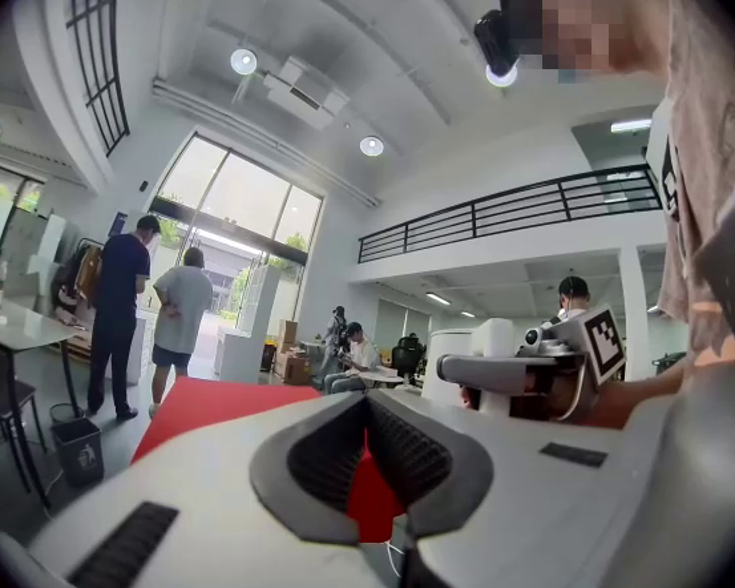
The image puts the point at x=360, y=233 at a depth of 15.3 feet.
The point at x=480, y=254 has a depth from the camera of 8.3 feet.
From the camera's viewpoint, the closer of the point at x=338, y=214 and the point at x=521, y=242 is the point at x=521, y=242.
